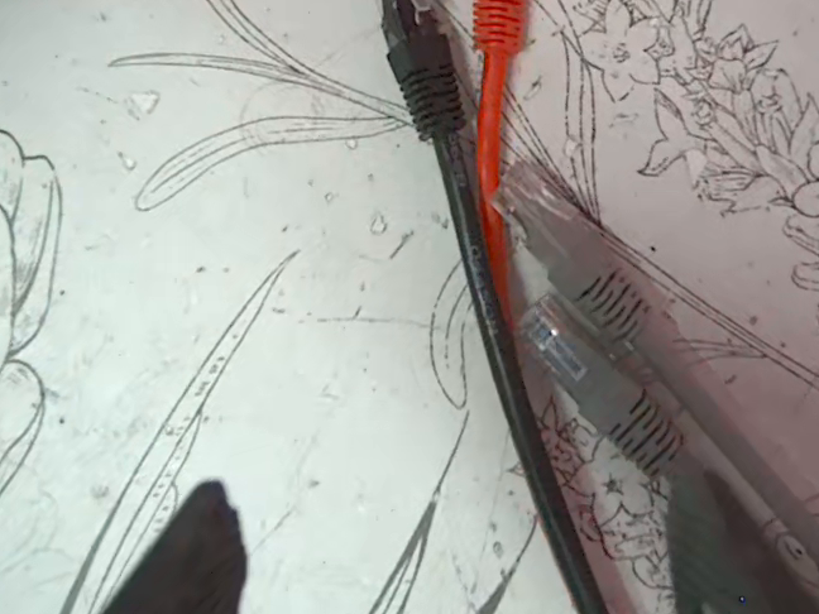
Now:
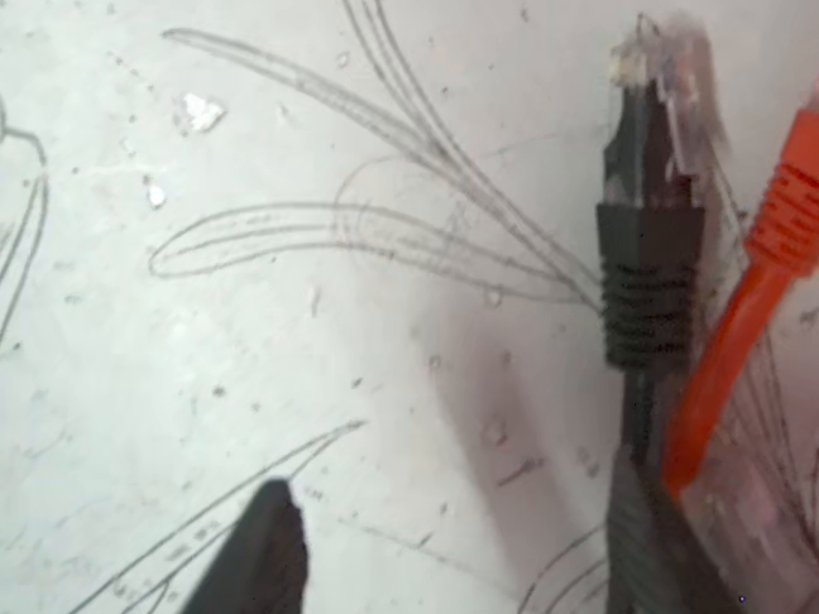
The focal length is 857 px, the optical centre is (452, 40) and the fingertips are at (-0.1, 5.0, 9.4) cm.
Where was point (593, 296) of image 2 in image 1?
[408, 118]
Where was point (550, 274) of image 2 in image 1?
[380, 117]
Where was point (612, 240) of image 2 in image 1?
[399, 68]
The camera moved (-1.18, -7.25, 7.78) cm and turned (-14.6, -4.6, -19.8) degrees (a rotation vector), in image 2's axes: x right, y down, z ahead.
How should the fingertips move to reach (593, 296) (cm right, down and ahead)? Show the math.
Match in image 1: (408, 118)
Lens distortion: small
Without the rotation = (408, 118) rotated by (14.6, 4.6, 19.8) degrees = (490, -105)
Disparity in y = -105 - 296 = -401 px
Pixels from centre = -105 - 40 = -145 px
Depth = (focal length · move down - pixels from centre · move ahead) / disparity = (857 · (-7.25) - (-145) · 7.78) / (-401) = (-6213.25 - (-1128.1)) / (-401) = -5085.15 / (-401) = 12.7 cm
Right of the camera ≈ 2.1 cm
Down from the camera ≈ 3.6 cm
From the fingertips = (right, down, depth) - fingertips = (2.1, 3.6, 12.7) - (-0.1, 5.0, 9.4) = (2.2, -1.4, 3.3) cm
Between the fingers? no
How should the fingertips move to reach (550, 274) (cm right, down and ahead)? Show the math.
Match in image 1: (380, 117)
Lens distortion: small
Without the rotation = (380, 117) rotated by (14.6, 4.6, 19.8) degrees = (463, -116)
Disparity in y = -116 - 274 = -390 px
Pixels from centre = -116 - 40 = -156 px
Depth = (focal length · move down - pixels from centre · move ahead) / disparity = (857 · (-7.25) - (-156) · 7.78) / (-390) = (-6213.25 - (-1213.68)) / (-390) = -4999.57 / (-390) = 12.8 cm
Right of the camera ≈ 1.5 cm
Down from the camera ≈ 3.3 cm
From the fingertips = (right, down, depth) - fingertips = (1.5, 3.3, 12.8) - (-0.1, 5.0, 9.4) = (1.6, -1.7, 3.4) cm
Between the fingers? no
